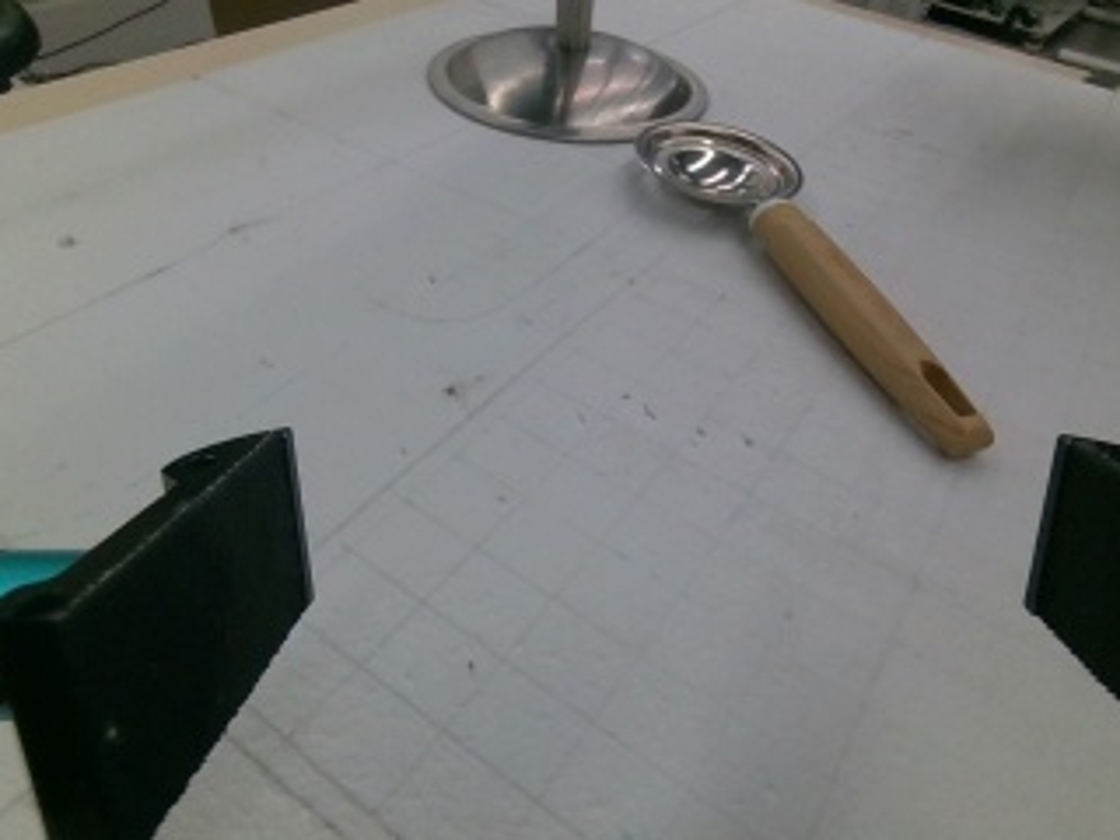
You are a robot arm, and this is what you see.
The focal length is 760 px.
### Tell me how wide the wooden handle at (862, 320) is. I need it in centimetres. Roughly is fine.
2 cm

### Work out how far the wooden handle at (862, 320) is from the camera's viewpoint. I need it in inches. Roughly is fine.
10 in

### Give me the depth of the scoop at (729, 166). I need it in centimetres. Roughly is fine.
34 cm

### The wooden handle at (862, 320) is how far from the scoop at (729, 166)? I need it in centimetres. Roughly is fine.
12 cm

